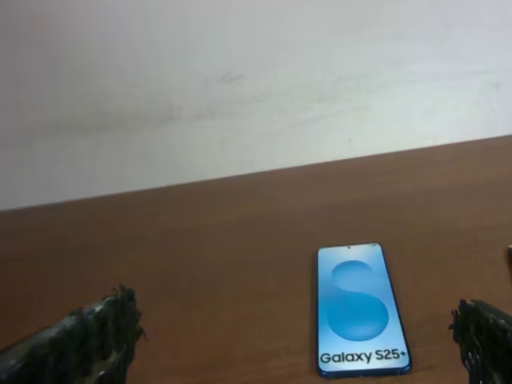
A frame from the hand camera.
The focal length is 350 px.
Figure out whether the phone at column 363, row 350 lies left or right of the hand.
right
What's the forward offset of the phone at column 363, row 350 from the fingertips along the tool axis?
0.126 meters
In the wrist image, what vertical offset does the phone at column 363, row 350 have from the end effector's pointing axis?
down 0.168 meters
